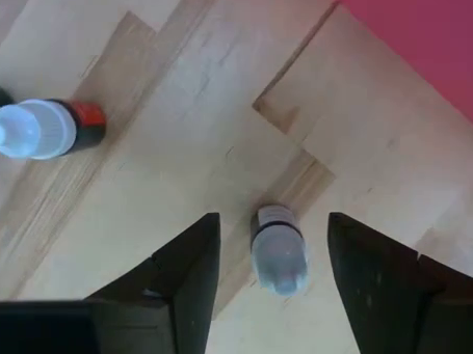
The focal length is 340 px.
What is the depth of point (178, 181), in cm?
13.4
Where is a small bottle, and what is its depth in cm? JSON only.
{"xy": [36, 129], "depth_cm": 9.0}
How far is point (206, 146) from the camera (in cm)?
13.2
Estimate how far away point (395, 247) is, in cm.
7.9
